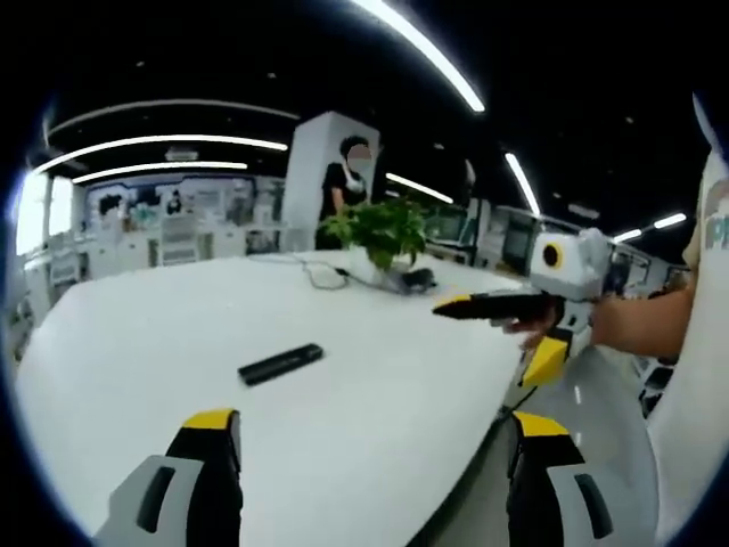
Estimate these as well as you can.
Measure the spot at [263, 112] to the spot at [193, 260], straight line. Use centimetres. Around 274 cm
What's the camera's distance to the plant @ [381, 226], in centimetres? Around 75 cm
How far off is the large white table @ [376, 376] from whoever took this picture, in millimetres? Around 376 mm
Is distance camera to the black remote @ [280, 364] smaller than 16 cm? No
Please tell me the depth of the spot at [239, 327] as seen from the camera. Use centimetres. Around 45 cm
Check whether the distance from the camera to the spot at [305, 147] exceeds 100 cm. Yes
